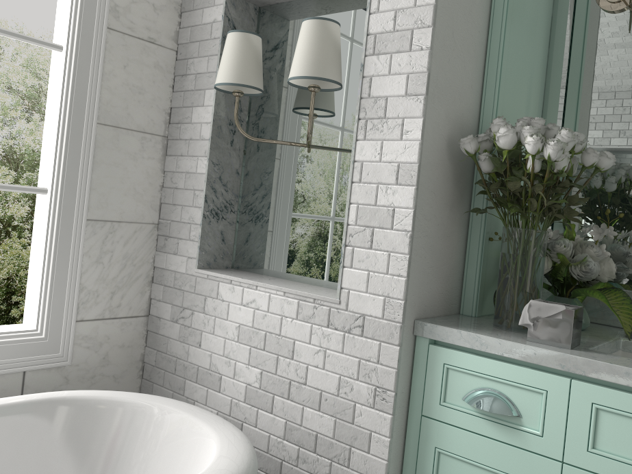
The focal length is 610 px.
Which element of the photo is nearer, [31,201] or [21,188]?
[21,188]

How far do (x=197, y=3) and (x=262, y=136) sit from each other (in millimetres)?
611

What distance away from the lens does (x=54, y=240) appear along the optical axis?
219cm

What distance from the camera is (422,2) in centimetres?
177

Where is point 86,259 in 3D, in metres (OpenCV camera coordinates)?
(-0.87, 0.09, 2.30)

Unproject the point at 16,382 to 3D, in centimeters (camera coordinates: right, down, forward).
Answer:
(-105, 51, 215)

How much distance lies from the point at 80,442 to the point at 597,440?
1.51 metres

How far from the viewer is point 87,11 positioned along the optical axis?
7.16 feet

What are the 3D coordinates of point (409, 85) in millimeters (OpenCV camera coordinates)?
(279, -449, 1787)

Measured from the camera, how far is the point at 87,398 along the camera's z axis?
199 cm

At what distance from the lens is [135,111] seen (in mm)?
2390

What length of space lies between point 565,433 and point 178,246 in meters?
1.55

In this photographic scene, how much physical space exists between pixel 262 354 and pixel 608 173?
139 centimetres

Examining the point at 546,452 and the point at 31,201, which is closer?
the point at 546,452

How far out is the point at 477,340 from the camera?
1705 mm

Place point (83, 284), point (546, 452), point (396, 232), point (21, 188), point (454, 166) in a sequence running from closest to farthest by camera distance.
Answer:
1. point (546, 452)
2. point (396, 232)
3. point (454, 166)
4. point (21, 188)
5. point (83, 284)

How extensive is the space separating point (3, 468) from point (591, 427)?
1647 millimetres

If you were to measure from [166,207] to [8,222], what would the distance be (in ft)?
17.8

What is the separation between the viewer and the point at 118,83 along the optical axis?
232 centimetres

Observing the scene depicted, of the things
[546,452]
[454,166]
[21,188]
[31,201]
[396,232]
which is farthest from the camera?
[31,201]

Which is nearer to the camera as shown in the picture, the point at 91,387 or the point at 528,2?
the point at 528,2

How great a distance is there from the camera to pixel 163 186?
2.52 m

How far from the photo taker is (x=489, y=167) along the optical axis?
1.81m
